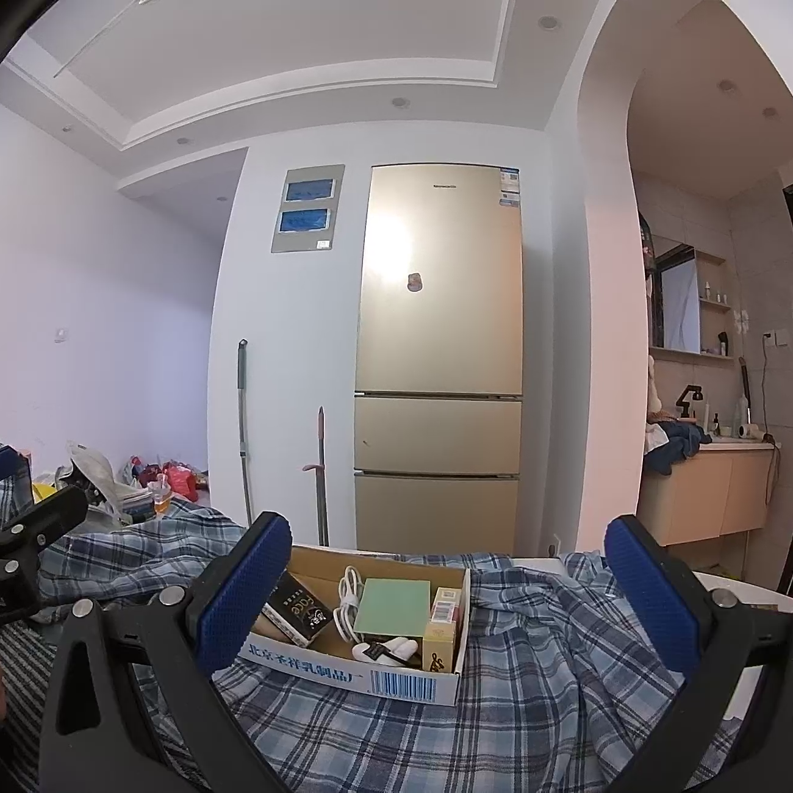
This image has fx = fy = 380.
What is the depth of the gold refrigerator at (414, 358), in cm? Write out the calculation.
Physical span ≈ 51.4 cm
Opposite edges: (357, 357), (521, 360)
Apparent span = √((521 − 357)² + (360 − 357)²) = 164 px
Distance = focal length × physical span / apparent span = 380 × 51.4 / 164 = 119.1 cm
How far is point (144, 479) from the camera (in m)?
2.159
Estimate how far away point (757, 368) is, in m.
1.517
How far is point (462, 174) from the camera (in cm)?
112.7
